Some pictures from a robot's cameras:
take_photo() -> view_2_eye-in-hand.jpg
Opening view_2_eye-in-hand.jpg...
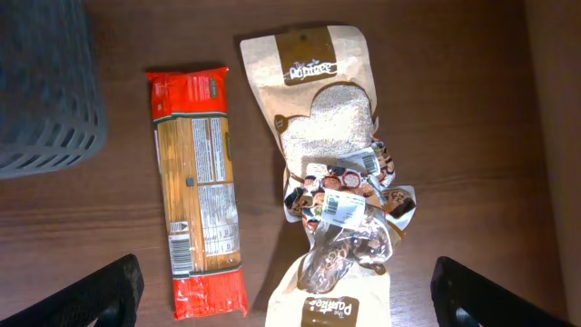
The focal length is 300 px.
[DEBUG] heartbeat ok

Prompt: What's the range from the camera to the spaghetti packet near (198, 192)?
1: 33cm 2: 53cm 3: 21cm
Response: 1

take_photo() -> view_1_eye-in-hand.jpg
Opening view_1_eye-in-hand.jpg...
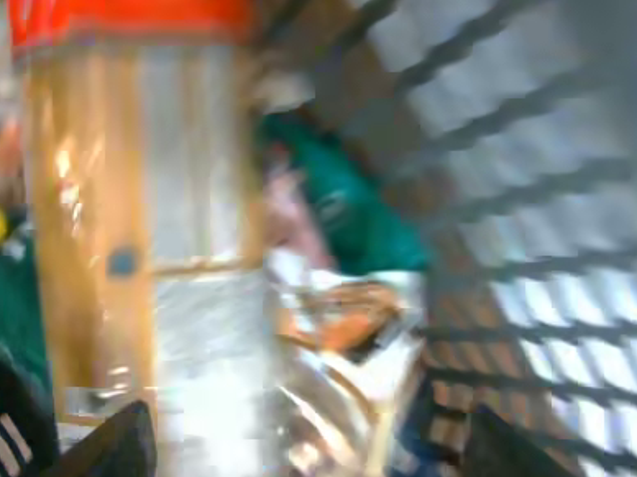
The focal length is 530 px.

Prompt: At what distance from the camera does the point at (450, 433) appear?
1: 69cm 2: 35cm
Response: 2

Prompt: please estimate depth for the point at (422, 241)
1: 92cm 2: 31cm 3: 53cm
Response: 2

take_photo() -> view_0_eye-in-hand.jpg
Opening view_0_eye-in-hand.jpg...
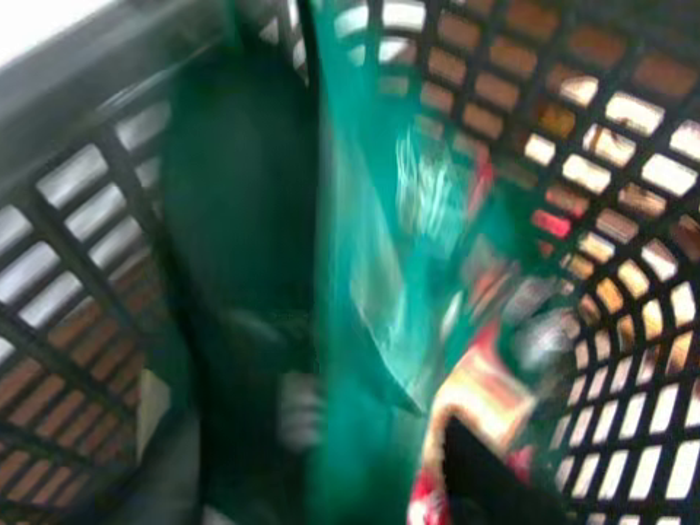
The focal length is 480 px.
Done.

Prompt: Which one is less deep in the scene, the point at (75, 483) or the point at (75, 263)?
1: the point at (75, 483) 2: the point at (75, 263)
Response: 2

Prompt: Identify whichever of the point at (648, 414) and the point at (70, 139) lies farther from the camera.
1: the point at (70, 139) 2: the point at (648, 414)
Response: 2

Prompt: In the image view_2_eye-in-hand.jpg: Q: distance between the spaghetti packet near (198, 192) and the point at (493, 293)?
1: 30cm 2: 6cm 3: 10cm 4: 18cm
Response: 1

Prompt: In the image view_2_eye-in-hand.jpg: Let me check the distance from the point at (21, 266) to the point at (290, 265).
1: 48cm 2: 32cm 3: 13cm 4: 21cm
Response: 2

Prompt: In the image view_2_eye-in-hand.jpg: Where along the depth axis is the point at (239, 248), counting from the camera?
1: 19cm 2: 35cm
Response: 2

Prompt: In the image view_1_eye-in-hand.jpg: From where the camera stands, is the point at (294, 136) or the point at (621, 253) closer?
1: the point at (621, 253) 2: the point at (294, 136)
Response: 1

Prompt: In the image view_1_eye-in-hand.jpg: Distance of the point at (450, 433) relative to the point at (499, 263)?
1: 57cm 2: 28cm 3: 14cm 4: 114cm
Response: 3

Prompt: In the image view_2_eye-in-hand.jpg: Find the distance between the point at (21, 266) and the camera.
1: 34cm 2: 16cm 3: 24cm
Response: 1

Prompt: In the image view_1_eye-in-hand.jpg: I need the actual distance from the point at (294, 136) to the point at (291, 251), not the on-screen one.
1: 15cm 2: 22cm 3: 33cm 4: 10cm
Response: 4

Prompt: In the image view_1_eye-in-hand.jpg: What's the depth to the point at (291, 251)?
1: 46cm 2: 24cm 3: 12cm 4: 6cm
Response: 2

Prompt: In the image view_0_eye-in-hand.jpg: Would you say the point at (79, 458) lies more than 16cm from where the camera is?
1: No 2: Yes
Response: 2

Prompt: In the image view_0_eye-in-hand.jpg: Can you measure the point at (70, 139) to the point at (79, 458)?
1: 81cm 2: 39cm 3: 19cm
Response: 3

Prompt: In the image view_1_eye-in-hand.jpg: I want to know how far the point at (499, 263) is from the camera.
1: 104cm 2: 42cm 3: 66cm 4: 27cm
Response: 4

